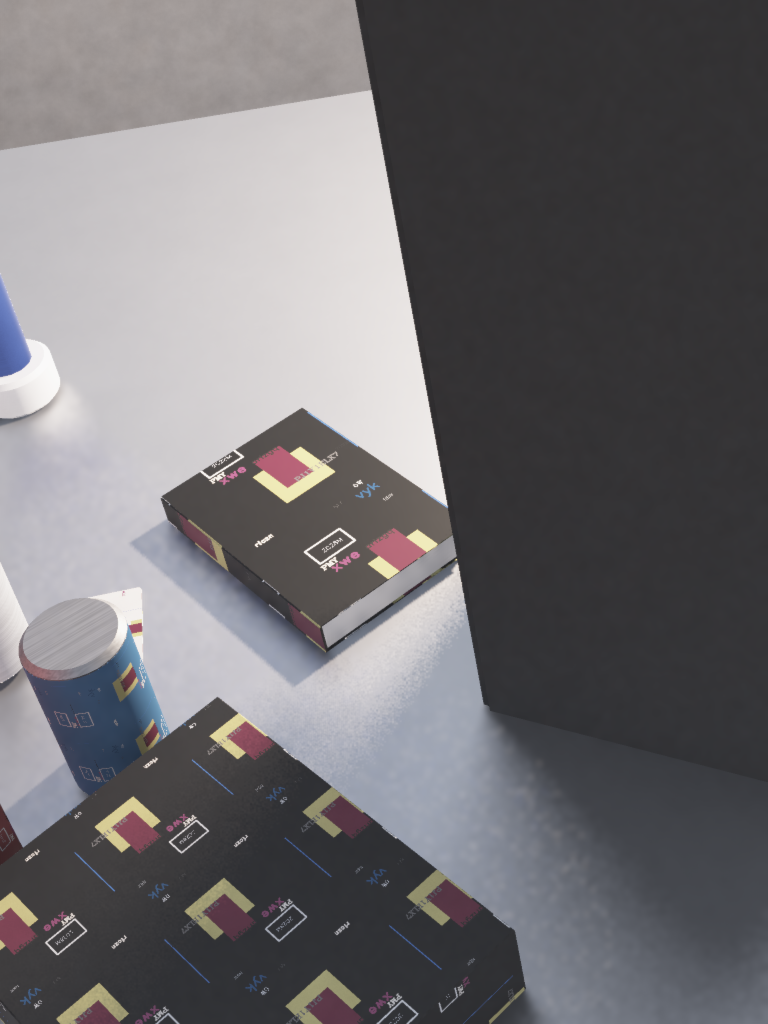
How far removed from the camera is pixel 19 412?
4.360 ft

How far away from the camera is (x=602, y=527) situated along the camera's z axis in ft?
2.85

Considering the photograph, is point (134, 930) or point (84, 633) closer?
point (134, 930)

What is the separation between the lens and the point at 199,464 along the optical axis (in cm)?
125.4

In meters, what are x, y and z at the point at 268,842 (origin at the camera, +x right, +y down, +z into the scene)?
(-0.064, 0.184, 0.907)

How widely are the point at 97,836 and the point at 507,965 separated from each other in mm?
246

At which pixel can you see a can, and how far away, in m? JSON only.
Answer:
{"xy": [92, 688], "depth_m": 0.949}

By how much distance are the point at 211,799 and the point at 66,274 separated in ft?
2.29

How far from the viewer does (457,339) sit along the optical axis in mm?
821

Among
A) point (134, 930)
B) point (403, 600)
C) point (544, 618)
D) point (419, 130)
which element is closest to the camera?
point (419, 130)

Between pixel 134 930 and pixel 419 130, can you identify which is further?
pixel 134 930

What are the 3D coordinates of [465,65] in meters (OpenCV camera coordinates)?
(0.035, -0.194, 0.709)

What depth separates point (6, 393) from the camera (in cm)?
131.5

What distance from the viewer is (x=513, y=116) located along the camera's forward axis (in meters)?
0.72

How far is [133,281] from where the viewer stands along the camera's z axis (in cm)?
146.0

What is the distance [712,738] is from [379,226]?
67.3 centimetres

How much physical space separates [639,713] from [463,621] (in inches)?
6.51

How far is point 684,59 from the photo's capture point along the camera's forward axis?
66.0cm
